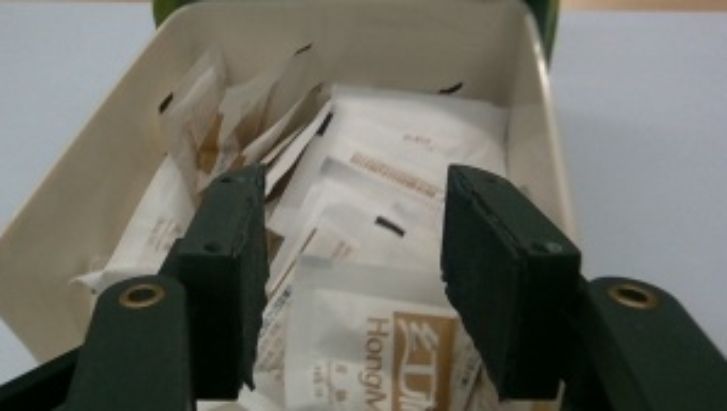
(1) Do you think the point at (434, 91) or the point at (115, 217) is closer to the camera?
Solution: the point at (115, 217)
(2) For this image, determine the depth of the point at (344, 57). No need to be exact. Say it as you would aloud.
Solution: twenty-one centimetres
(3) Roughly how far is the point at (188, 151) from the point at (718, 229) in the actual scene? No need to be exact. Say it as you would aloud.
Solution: twenty-four centimetres
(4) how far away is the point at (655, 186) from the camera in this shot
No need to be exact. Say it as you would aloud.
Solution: twenty-eight centimetres
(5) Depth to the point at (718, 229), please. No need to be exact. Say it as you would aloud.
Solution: twenty-six centimetres
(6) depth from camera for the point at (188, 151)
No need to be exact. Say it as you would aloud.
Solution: twenty centimetres
